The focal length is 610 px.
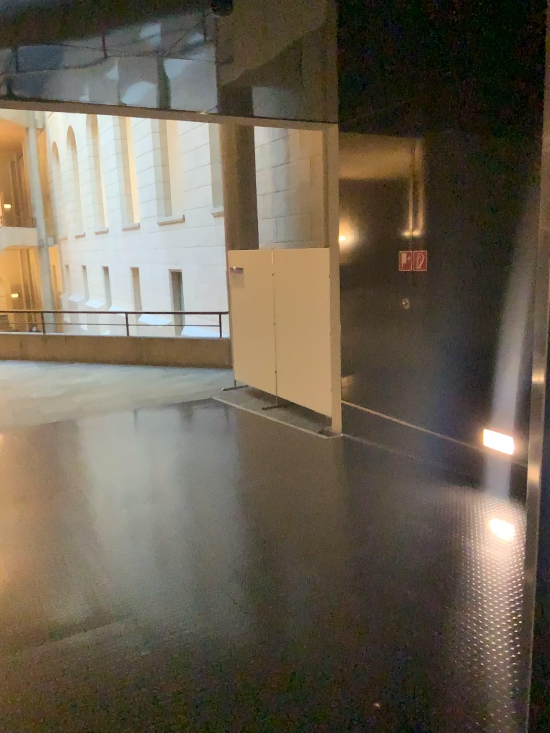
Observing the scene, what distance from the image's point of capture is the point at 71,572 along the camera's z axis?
325 centimetres

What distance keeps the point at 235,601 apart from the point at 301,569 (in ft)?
1.34

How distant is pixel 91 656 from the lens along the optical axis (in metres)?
2.52

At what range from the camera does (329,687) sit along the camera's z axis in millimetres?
2221

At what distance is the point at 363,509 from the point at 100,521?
5.51 feet

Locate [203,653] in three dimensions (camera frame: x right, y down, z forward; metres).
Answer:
(-0.29, 1.20, 2.48)

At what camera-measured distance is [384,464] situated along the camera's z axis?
15.7 feet

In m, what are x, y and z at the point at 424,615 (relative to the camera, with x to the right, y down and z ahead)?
(0.65, 1.11, 2.65)

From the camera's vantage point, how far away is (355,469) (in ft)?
15.3

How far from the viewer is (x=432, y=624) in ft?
8.46

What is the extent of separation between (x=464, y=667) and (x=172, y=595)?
1.39 meters

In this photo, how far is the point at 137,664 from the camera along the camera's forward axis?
7.99 feet

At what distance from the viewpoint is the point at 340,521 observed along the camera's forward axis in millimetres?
3715

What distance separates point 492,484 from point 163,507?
88.4 inches

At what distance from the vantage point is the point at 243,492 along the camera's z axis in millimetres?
4270

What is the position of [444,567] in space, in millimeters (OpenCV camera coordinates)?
(843, 1033, 3025)
